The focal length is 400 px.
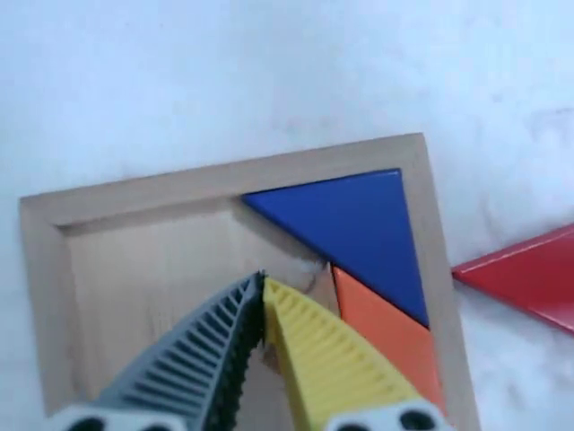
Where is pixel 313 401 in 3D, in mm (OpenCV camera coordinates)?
(5, 36, 79)

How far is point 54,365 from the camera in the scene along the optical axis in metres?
0.122

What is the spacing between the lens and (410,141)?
0.408 feet

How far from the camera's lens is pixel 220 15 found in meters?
0.132

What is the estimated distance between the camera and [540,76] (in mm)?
135

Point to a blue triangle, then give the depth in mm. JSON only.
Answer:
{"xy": [358, 224], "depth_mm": 121}

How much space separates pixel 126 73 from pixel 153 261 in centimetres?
6.0

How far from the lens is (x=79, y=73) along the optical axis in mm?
129

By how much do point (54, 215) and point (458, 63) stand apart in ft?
0.444

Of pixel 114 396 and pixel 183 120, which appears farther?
pixel 183 120

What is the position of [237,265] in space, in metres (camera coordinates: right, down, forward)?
(-0.015, 0.015, 0.126)

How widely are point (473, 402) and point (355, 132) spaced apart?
0.089 m

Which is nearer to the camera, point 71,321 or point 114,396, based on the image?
point 114,396

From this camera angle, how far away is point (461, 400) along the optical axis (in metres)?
0.120

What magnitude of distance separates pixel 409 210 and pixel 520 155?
4.5 centimetres

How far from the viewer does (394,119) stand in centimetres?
13.2

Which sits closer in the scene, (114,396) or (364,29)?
(114,396)

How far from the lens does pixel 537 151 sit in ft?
0.439
